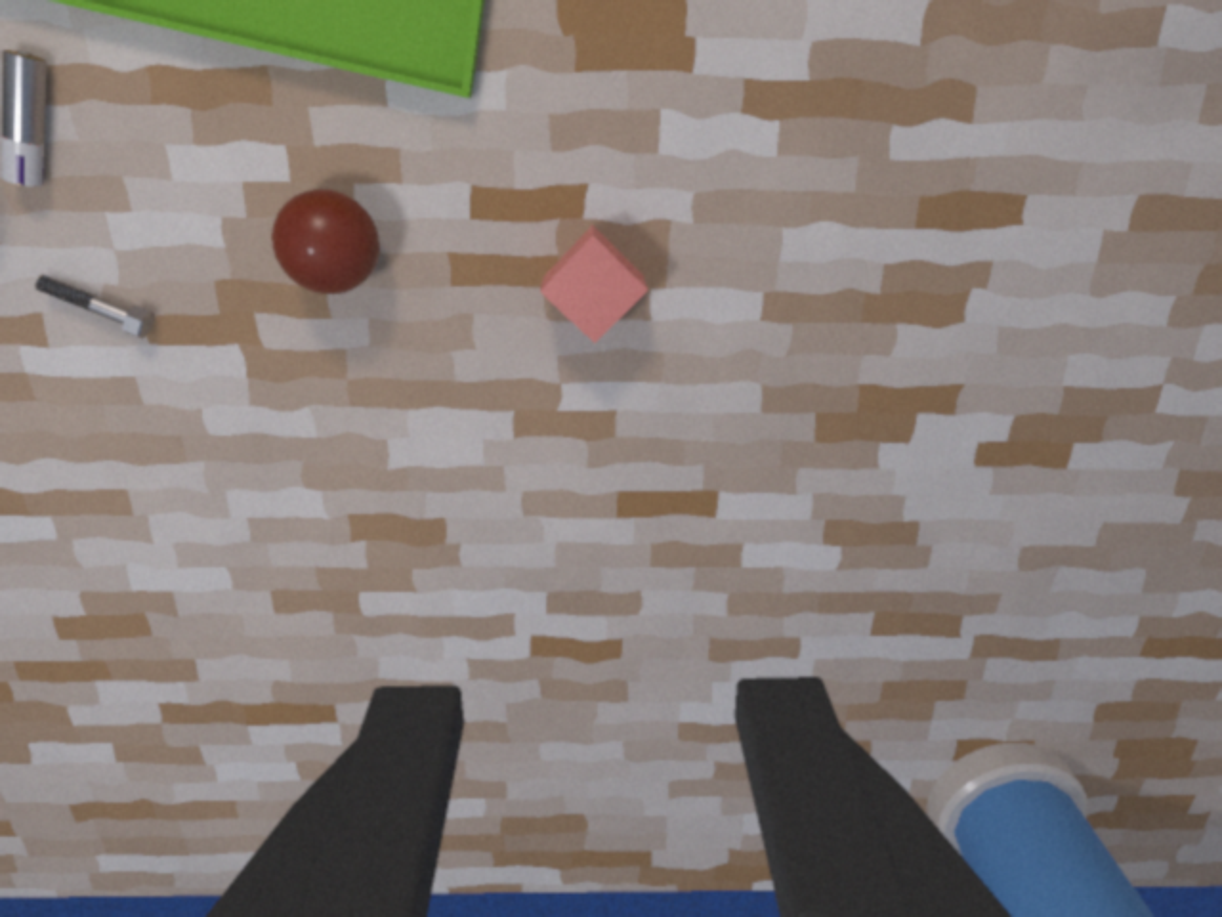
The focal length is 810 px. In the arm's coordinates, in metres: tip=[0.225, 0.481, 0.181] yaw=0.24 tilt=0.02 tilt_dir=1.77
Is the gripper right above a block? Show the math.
Block: pixel (592, 285)
Where the gripper would land: (591, 283)
Offset right in the image ≈ 0.001 m
Offset up in the image ≈ 0.000 m
Image right, in the arm's axes = (cos(yaw), sin(yaw)) = (cos(0.24), sin(0.24)) = (0.971, 0.238)
Image up, in the arm's axes = (-sin(yaw), cos(yaw)) = (-0.238, 0.971)
Move = offset right · image right + offset up · image up = 0.001 · (0.971, 0.238) + 0.000 · (-0.238, 0.971) = (0.001, 0.000) m
New position = tip + move = (0.225, 0.481) + (0.001, 0.000) = (0.226, 0.481) m
Distance to move = √(0.001² + 0.000²) = 0.001 m
Lined up (within 0.02 m)? 0.001 < 0.02, so yes
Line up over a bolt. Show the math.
Bolt: pixel (100, 306)
Where the gripper would land: (591, 283)
Offset right in the image ≈ -0.218 m
Offset up in the image ≈ -0.012 m
Image right, in the arm's axes = (cos(yaw), sin(yaw)) = (cos(0.24), sin(0.24)) = (0.971, 0.238)
Image up, in the arm's axes = (-sin(yaw), cos(yaw)) = (-0.238, 0.971)
Move = offset right · image right + offset up · image up = -0.218 · (0.971, 0.238) + (-0.012) · (-0.238, 0.971) = (-0.209, -0.064) m
New position = tip + move = (0.225, 0.481) + (-0.209, -0.064) = (0.016, 0.417) m
Distance to move = √((-0.209)² + (-0.064)²) = 0.219 m
Lined up before moving (within 0.02 m)? 0.219 ≥ 0.02, so no
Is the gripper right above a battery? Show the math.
Battery: pixel (23, 117)
Where the gripper would land: (591, 283)
Offset right in the image ≈ -0.226 m
Offset up in the image ≈ 0.066 m
Image right, in the arm's axes = (cos(yaw), sin(yaw)) = (cos(0.24), sin(0.24)) = (0.971, 0.238)
Image up, in the arm's axes = (-sin(yaw), cos(yaw)) = (-0.238, 0.971)
Move = offset right · image right + offset up · image up = -0.226 · (0.971, 0.238) + 0.066 · (-0.238, 0.971) = (-0.235, 0.010) m
New position = tip + move = (0.225, 0.481) + (-0.235, 0.010) = (-0.010, 0.491) m
Distance to move = √((-0.235)² + 0.010²) = 0.235 m
Lined up (within 0.02 m)? 0.235 ≥ 0.02, so no
